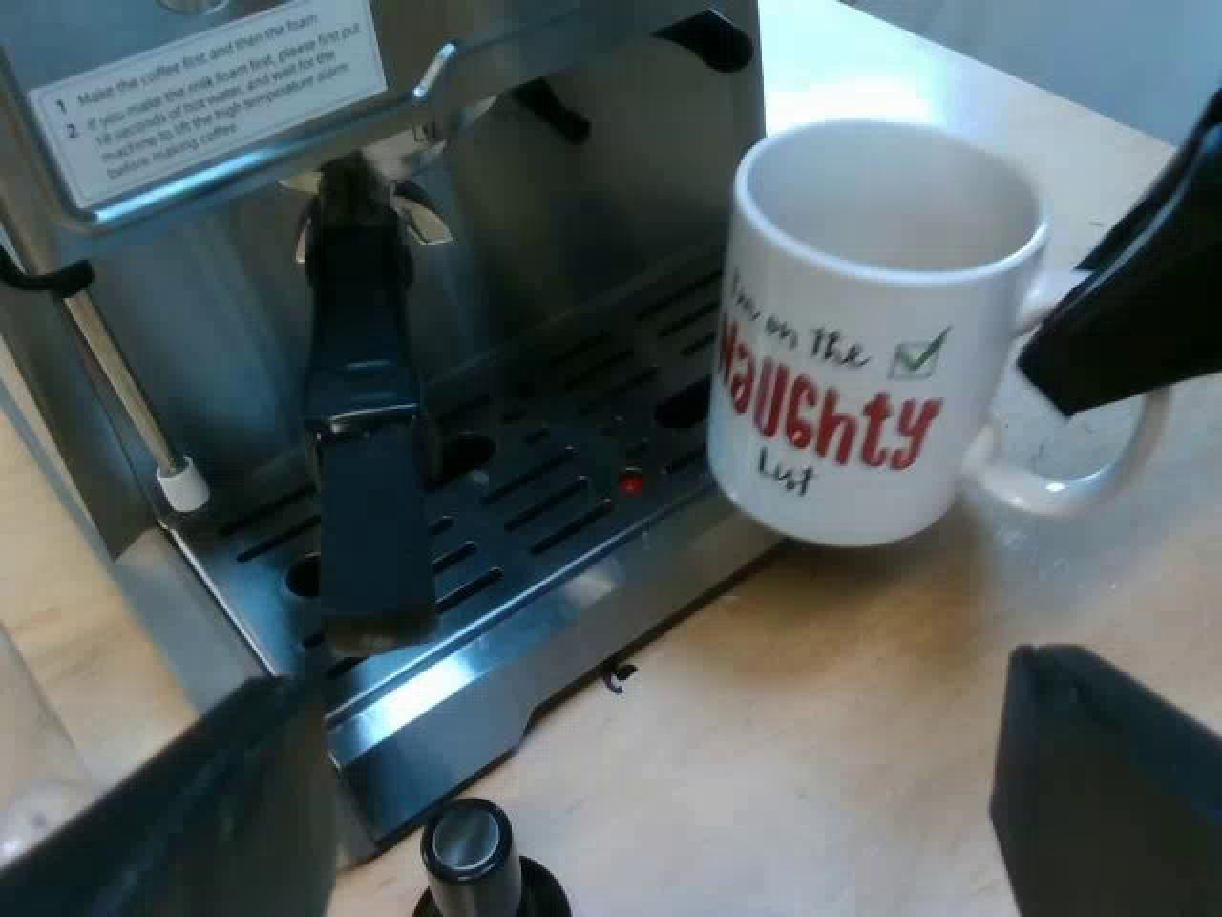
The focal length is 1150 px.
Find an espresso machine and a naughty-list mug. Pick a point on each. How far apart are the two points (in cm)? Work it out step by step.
Espresso machine: pixel (575, 232), depth ≈ 46.0 cm
Naughty-list mug: pixel (842, 365), depth ≈ 29.2 cm
Offset in the image plane ≈ 10.3 cm
Depth offset = 46.0 - 29.2 = 16.8 cm
Straight-line distance = √(offset in the image plane² + depth offset²) = √(10.3² + 16.8²) = 19.7 cm
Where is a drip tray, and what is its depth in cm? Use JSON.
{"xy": [516, 501], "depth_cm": 41.0}
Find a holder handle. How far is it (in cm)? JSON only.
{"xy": [367, 459], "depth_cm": 23.1}
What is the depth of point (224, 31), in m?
0.22
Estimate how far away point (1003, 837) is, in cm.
12.1
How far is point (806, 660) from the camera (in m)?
0.43
